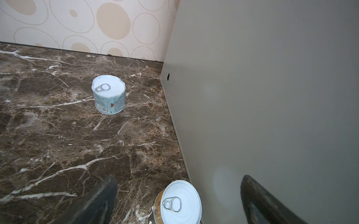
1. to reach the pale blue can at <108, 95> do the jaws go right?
no
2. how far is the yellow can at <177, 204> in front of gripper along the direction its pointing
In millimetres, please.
about 66 millimetres
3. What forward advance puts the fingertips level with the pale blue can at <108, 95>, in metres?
about 0.222 metres
